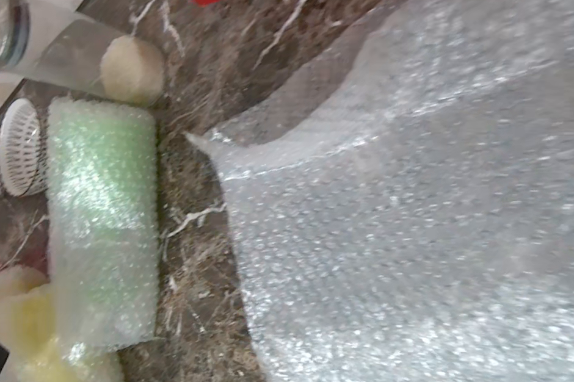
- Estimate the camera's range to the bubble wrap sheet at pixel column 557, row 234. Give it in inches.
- Along the camera's viewing axis, the bubble wrap sheet at pixel column 557, row 234 is 9.5 inches out.
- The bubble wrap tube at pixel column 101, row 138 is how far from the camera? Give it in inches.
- The estimated depth of the bubble wrap tube at pixel column 101, row 138 from the camera is 14.9 inches.
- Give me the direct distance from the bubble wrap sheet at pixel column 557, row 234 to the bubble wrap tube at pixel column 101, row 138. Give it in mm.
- The 3D distance between the bubble wrap sheet at pixel column 557, row 234 and the bubble wrap tube at pixel column 101, row 138 comes to 365 millimetres.
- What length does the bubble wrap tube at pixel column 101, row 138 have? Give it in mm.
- The actual length of the bubble wrap tube at pixel column 101, row 138 is close to 220 millimetres.
